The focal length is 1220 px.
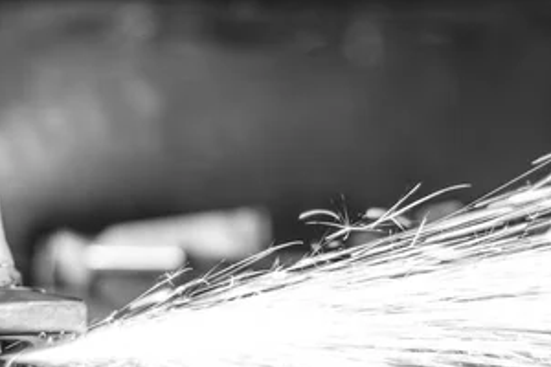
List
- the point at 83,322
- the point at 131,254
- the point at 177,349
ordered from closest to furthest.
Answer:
the point at 83,322
the point at 177,349
the point at 131,254

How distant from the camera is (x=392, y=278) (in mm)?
1421

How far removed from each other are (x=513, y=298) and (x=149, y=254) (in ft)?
3.55

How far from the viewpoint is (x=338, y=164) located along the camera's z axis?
2.64 m

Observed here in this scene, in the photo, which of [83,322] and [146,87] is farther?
[146,87]

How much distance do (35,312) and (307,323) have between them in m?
0.44

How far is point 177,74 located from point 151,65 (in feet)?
0.19

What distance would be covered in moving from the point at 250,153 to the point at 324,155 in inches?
6.3

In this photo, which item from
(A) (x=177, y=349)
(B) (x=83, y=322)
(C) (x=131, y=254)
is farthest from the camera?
(C) (x=131, y=254)

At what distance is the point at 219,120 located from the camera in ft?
8.51

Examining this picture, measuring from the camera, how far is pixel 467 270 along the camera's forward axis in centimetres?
140

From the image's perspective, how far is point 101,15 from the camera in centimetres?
248

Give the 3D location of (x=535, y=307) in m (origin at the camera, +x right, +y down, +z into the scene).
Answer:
(0.29, 0.14, 1.38)

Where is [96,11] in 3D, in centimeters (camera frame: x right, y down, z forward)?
(-36, -35, 248)

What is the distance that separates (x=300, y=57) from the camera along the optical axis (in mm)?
2608

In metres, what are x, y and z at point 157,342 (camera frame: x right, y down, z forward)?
(-0.13, 0.17, 1.31)

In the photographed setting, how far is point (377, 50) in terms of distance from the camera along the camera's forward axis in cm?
263

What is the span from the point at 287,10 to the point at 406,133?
1.22 feet

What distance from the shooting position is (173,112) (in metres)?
2.57

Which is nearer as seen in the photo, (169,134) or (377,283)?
(377,283)

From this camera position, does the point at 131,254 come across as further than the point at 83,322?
Yes

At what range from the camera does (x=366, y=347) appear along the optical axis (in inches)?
53.1

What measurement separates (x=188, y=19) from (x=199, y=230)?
1.44 feet
